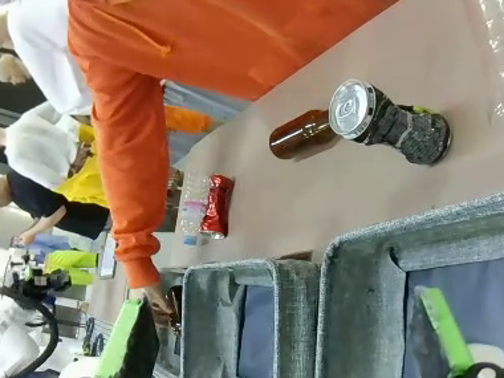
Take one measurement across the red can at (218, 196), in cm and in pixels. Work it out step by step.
Real size ≈ 12.2 cm
Opposite edges: (213, 234), (221, 175)
Apparent size = √((221 − 213)² + (234 − 175)²) = 60 px
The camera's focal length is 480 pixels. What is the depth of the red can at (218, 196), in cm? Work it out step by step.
Depth = focal length × real size ÷ apparent size = 480 × 12.2 ÷ 60 = 97.6 cm
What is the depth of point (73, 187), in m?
2.521
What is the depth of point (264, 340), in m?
0.703
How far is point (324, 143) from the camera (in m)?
0.705
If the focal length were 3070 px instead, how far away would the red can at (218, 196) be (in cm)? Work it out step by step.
Depth = focal length × real size ÷ apparent size = 3070 × 12.2 ÷ 60 = 624.2 cm
